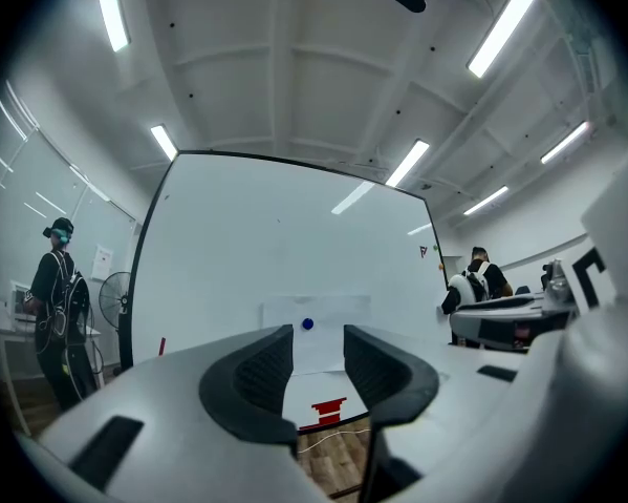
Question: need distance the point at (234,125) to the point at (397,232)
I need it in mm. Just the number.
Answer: 3136

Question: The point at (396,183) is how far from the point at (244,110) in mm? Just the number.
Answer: 2764

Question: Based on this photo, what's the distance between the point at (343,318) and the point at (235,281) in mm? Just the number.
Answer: 324

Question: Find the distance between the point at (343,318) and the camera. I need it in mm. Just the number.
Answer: 449

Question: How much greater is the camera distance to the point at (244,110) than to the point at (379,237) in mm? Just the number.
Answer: 1339

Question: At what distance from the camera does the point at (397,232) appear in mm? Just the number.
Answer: 629

